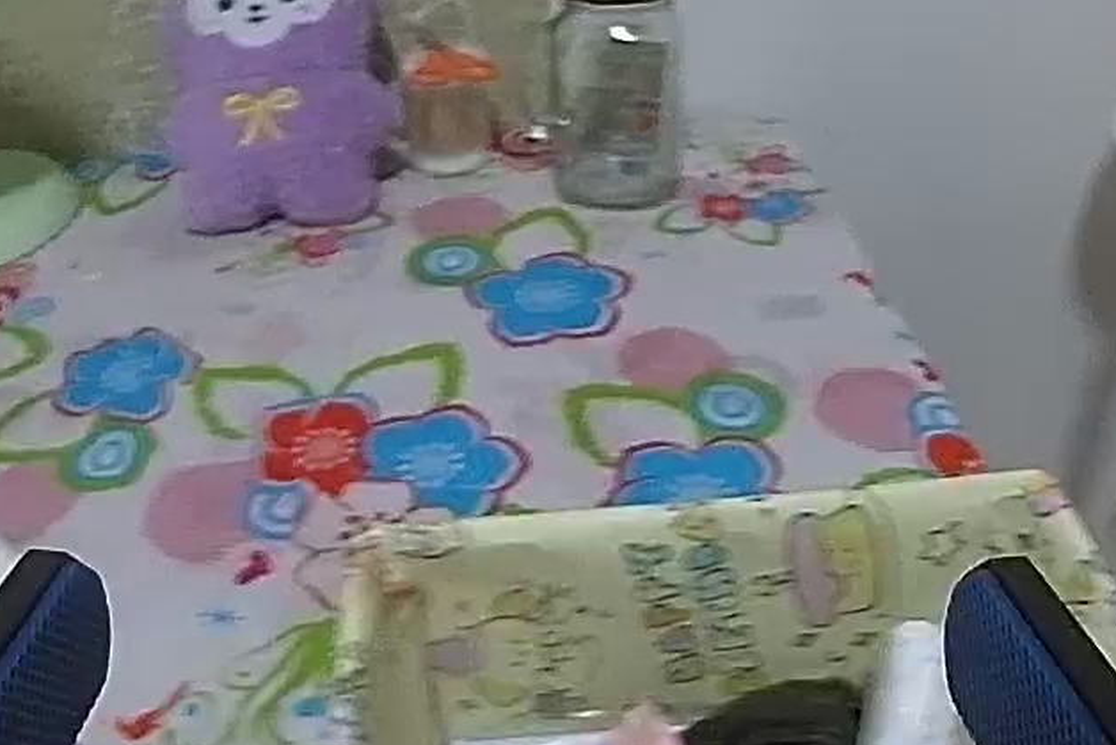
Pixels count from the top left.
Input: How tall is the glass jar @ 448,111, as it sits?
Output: 7.9 centimeters.
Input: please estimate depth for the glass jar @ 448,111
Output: 68.2 centimeters.
